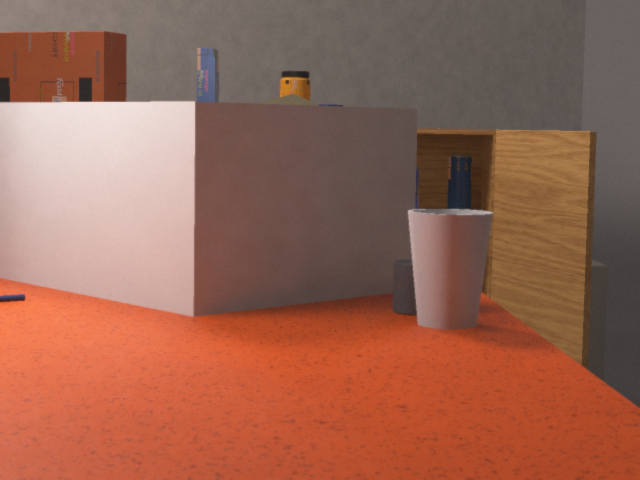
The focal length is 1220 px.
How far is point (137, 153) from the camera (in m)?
1.017
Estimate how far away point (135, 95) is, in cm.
457.3
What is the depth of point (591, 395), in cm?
70.7
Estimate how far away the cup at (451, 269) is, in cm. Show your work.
Real span ≈ 5.4 cm
Edge pixels: (413, 269), (484, 269)
Span in pixels = 484 - 413 = 71 px
Distance from the camera = focal length * real span / span in pixels = 1220 * 5.4 / 71 = 92.8 cm
